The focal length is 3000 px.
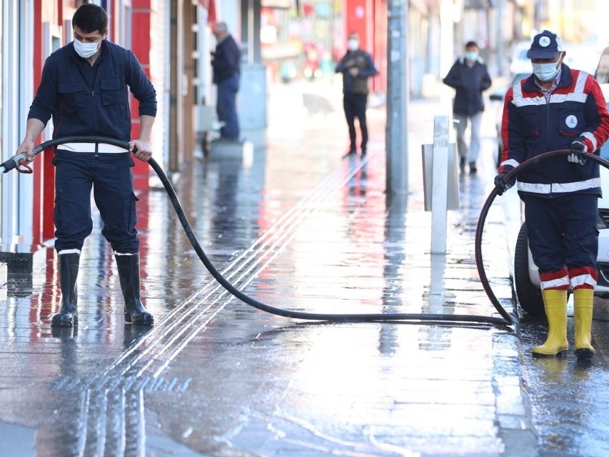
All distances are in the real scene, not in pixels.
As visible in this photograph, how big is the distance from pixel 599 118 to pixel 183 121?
29247 millimetres

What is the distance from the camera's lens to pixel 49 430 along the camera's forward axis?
1151cm

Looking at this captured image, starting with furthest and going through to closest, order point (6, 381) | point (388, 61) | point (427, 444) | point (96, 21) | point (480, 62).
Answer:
point (480, 62) > point (388, 61) > point (96, 21) > point (6, 381) > point (427, 444)

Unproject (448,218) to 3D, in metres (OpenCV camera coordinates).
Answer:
(1.34, -0.09, 28.03)

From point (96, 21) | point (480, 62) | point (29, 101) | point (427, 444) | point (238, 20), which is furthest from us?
point (238, 20)

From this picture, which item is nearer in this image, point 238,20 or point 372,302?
point 372,302

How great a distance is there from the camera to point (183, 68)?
44.7 metres

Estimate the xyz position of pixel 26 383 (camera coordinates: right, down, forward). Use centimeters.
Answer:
(-122, 68, 1311)

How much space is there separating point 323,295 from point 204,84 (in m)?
32.8

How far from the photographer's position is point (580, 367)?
1517 centimetres

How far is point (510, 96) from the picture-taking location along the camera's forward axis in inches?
629

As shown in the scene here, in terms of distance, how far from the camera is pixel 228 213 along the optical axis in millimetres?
29600

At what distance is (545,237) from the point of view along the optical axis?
1601 cm

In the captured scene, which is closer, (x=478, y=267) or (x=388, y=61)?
(x=478, y=267)

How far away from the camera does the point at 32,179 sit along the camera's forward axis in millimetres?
25289

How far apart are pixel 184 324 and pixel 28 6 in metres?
9.22

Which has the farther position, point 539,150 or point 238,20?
point 238,20

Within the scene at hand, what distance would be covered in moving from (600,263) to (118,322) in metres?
2.93

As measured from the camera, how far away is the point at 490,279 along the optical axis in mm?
20231

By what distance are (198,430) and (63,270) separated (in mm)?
4788

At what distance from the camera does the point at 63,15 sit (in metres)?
27.9

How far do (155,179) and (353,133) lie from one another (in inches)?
401

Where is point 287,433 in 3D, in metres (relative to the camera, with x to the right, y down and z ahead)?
(-0.07, 0.78, 11.45)
